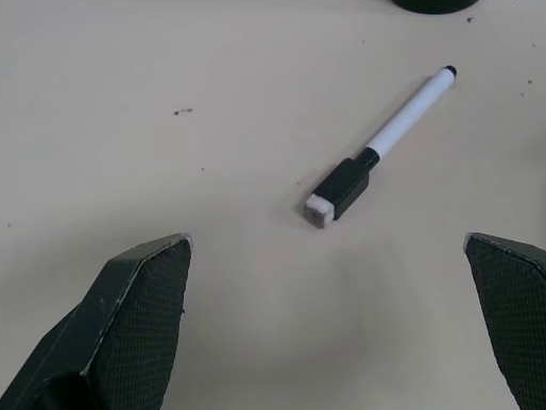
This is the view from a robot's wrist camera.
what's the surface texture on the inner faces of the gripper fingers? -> fine grid-like texture
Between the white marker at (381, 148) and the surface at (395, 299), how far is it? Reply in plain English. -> A string stretched from the surface at (395, 299) to the white marker at (381, 148) would measure 7.0 cm.
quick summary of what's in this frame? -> A white marker with a black eraser-tipped cap lies on a pale, lightly marked surface between two dark gripper fingers, with part of a dark object at the top edge.
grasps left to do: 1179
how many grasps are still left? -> There are 1179 grasps left to do.
